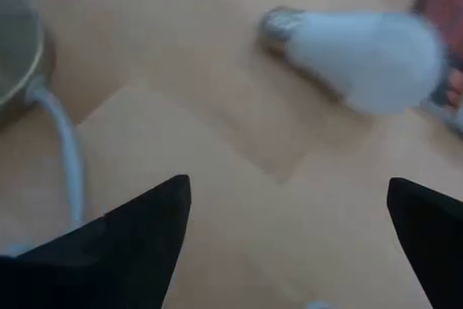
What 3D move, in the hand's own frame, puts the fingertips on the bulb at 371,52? Right by 1.8 inches, then up by 1.3 inches, then forward by 2.9 inches
